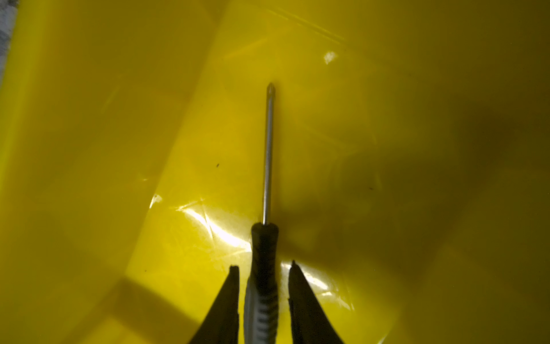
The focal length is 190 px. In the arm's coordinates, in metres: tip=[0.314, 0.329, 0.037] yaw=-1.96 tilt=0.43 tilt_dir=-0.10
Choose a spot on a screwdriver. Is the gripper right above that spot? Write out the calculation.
Screwdriver: pixel (263, 253)
Going straight down, the gripper lands at: (271, 270)
Error right in the picture ≈ -0.004 m
Error up in the picture ≈ 0.008 m
Picture right, in the arm's axes = (cos(yaw), sin(yaw)) = (cos(-1.96), sin(-1.96)) = (-0.379, -0.925)
Picture up, in the arm's axes = (-sin(yaw), cos(yaw)) = (0.925, -0.379)
Move = error right * picture right + error up * picture up = -0.004 * (-0.379, -0.925) + 0.008 * (0.925, -0.379) = (0.009, 0.001) m
Goal = tip + move = (0.314, 0.329) + (0.009, 0.001) = (0.323, 0.330) m
Distance to move = sqrt(0.009^2 + 0.001^2) = 0.009 m
Lined up (within 0.02 m)? 0.009 < 0.02, so yes
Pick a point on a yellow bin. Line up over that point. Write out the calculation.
Yellow bin: pixel (89, 119)
Going straight down, the gripper lands at: (271, 270)
Error right in the picture ≈ -0.064 m
Error up in the picture ≈ 0.068 m
Picture right, in the arm's axes = (cos(yaw), sin(yaw)) = (cos(-1.96), sin(-1.96)) = (-0.379, -0.925)
Picture up, in the arm's axes = (-sin(yaw), cos(yaw)) = (0.925, -0.379)
Move = error right * picture right + error up * picture up = -0.064 * (-0.379, -0.925) + 0.068 * (0.925, -0.379) = (0.087, 0.033) m
Goal = tip + move = (0.314, 0.329) + (0.087, 0.033) = (0.401, 0.362) m
Distance to move = sqrt(0.087^2 + 0.033^2) = 0.093 m
Already lined up (within 0.02 m)? 0.093 >= 0.02, so no
